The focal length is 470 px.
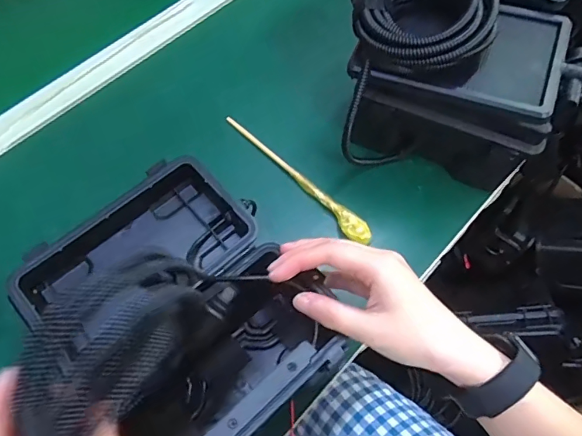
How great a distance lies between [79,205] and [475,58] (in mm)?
416

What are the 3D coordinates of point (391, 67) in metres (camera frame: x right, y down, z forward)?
(0.082, -0.123, 0.381)

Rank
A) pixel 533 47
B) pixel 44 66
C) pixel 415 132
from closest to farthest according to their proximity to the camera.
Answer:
pixel 533 47 → pixel 415 132 → pixel 44 66

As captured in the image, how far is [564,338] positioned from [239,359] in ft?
1.42

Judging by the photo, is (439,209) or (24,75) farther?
(24,75)

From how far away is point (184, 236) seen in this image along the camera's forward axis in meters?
0.40

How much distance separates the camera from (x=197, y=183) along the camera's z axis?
423 mm

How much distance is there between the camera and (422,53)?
1.200 ft

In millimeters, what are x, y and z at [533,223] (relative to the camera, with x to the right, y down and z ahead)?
(372, 9, 717)

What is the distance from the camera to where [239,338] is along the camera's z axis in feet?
1.34

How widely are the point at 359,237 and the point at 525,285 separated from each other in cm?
38.5

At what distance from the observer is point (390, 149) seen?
0.51 m

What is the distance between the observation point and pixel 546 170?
29.11 inches

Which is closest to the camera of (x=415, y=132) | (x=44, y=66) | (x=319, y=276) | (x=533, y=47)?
(x=319, y=276)

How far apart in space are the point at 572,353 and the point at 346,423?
0.30 m

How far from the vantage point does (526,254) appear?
68.9 cm

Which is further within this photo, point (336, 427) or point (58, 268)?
point (336, 427)

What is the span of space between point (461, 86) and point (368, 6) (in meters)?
0.10

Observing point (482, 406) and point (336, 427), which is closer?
point (482, 406)

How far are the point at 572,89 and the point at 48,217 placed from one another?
0.50 m

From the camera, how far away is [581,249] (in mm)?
657

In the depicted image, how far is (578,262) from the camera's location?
0.66m

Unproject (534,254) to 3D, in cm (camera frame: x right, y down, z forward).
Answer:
(35.6, 5.3, 68.3)
